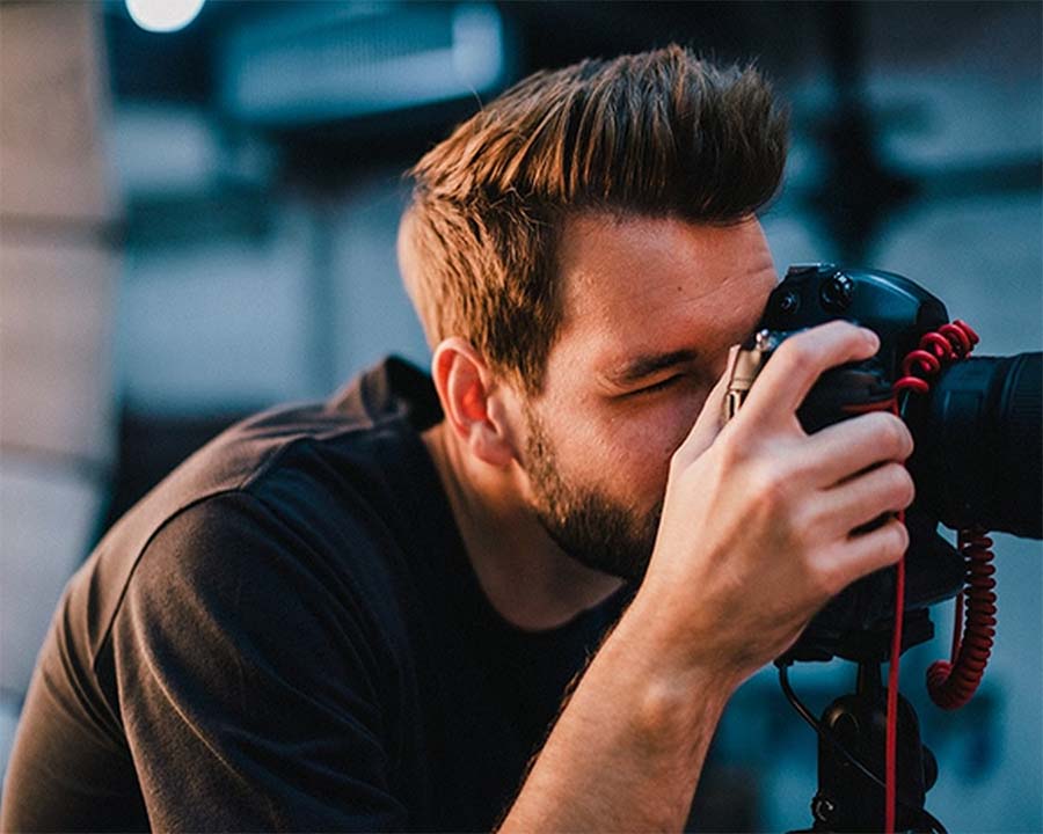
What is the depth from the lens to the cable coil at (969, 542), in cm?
79.0
